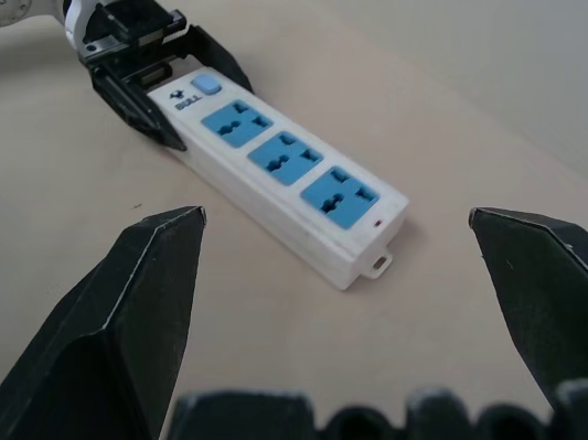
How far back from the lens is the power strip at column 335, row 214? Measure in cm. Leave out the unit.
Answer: 24.0
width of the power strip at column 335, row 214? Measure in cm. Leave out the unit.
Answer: 6.4
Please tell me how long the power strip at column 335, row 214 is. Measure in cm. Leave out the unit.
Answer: 18.8
